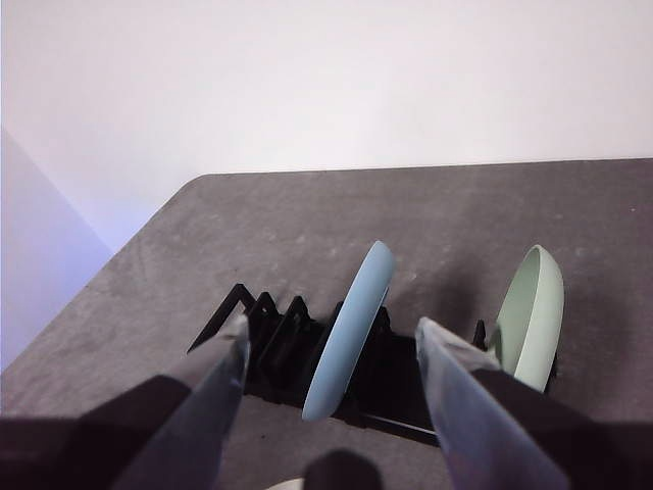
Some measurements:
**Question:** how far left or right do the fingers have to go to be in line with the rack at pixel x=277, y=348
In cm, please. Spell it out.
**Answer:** seven centimetres left

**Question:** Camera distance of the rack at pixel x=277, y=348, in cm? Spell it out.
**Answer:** fifty-five centimetres

